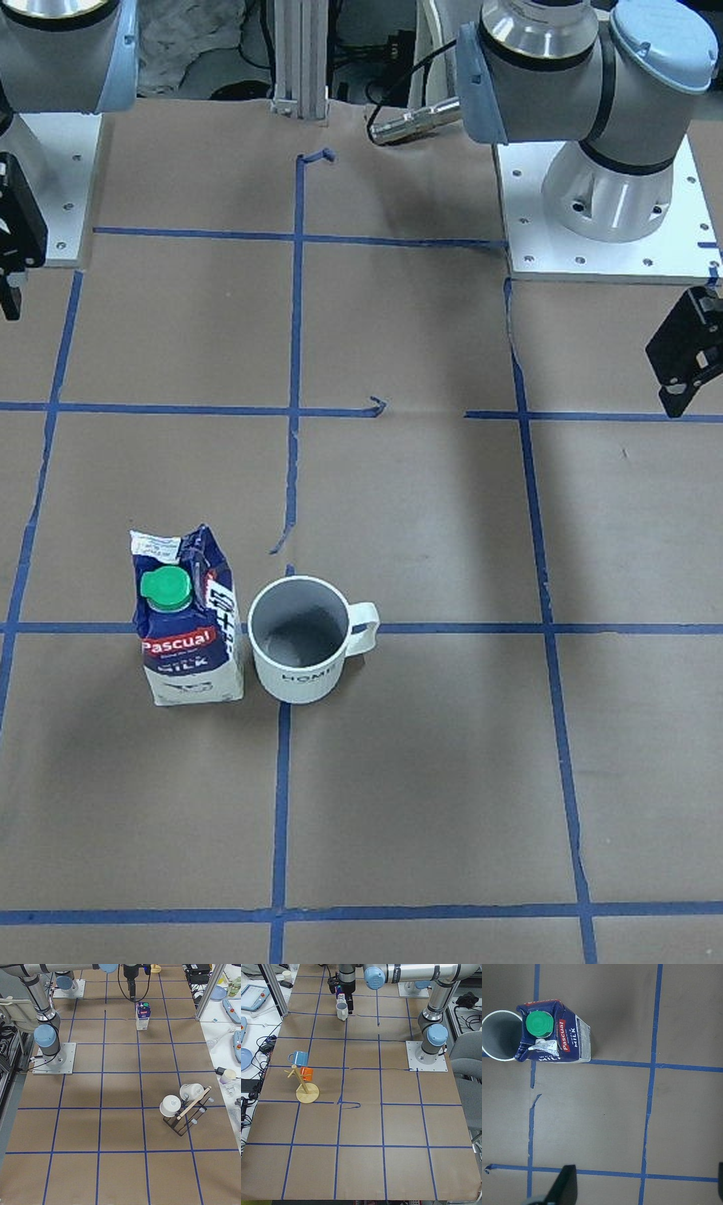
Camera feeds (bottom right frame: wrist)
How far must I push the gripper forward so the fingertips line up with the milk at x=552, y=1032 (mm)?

131 mm

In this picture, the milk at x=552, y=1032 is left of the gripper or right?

left

